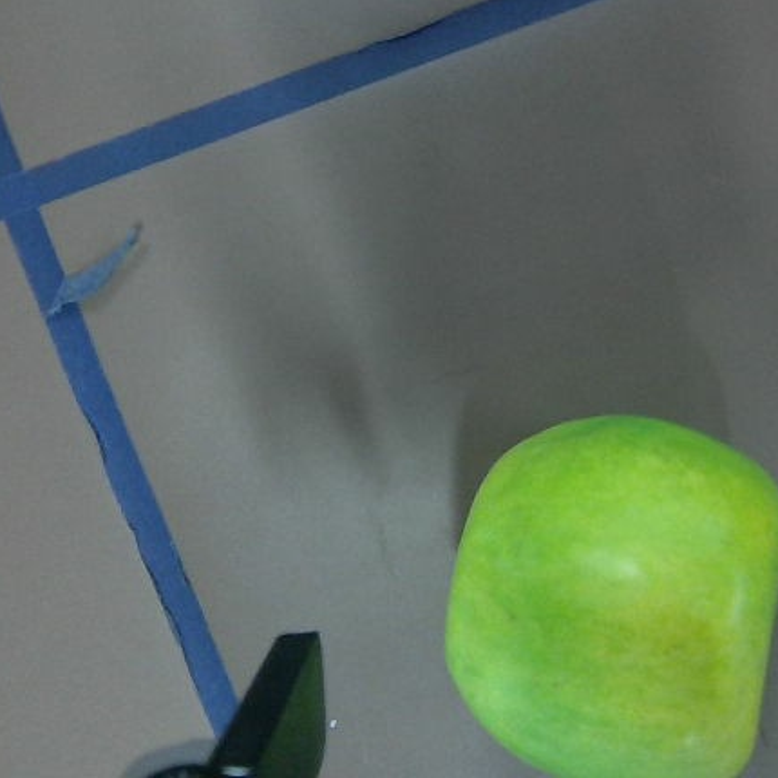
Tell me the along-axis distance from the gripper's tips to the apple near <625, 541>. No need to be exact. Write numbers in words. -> Eighteen millimetres.
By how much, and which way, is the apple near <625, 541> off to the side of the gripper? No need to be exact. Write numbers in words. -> Twelve millimetres right.
